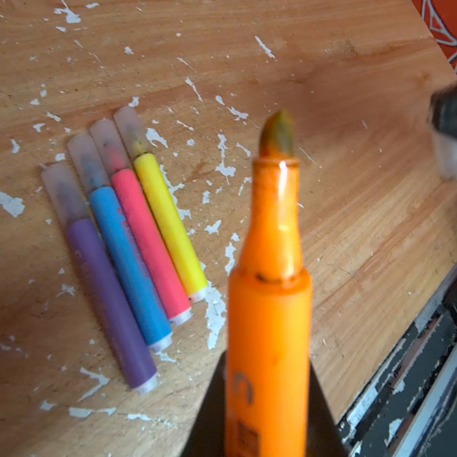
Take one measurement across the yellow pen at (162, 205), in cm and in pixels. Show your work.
Physical span ≈ 13.5 cm
Endpoints: (123, 107), (201, 300)
Span in pixels = √((201 − 123)² + (300 − 107)²) = 208 px
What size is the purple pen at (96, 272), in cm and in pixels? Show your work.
Physical span ≈ 13.3 cm
Endpoints: (51, 165), (147, 392)
Span in pixels = √((147 − 51)² + (392 − 165)²) = 246 px
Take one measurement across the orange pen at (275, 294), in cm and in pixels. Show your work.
Physical span ≈ 1.3 cm
Endpoints: (228, 293), (311, 296)
Span in pixels = √((311 − 228)² + (296 − 293)²) = 83 px
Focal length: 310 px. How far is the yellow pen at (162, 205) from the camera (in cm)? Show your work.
Depth = focal length × physical span ÷ span in pixels = 310 × 13.5 ÷ 208 = 20.1 cm
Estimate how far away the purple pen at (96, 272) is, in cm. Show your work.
Depth = focal length × physical span ÷ span in pixels = 310 × 13.3 ÷ 246 = 16.8 cm
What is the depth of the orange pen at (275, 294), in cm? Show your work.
Depth = focal length × physical span ÷ span in pixels = 310 × 1.3 ÷ 83 = 4.9 cm
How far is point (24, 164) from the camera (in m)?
0.190
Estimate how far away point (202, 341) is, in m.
0.205
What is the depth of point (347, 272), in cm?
27.8
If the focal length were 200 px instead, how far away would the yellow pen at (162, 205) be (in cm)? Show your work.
Depth = focal length × physical span ÷ span in pixels = 200 × 13.5 ÷ 208 = 13.0 cm
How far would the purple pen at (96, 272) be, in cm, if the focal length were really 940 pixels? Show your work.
Depth = focal length × physical span ÷ span in pixels = 940 × 13.3 ÷ 246 = 50.8 cm
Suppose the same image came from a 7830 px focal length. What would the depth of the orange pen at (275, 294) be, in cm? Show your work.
Depth = focal length × physical span ÷ span in pixels = 7830 × 1.3 ÷ 83 = 122.6 cm
